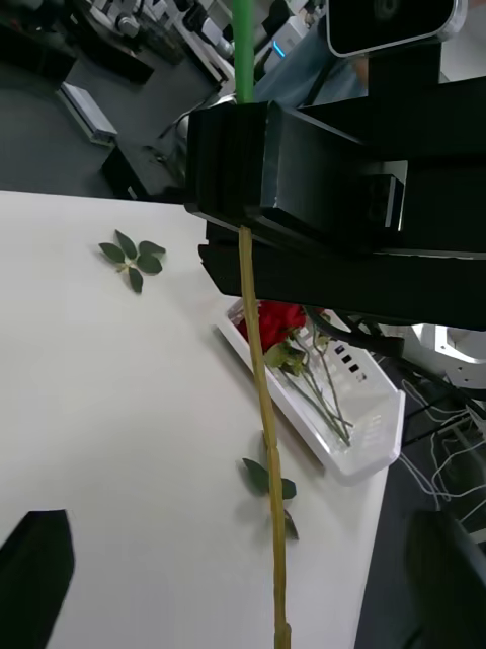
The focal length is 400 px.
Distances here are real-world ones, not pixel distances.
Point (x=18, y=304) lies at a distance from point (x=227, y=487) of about 32.3 centimetres.
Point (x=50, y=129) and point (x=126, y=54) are 161.2 centimetres apart.
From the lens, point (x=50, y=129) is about 210.0 centimetres away.
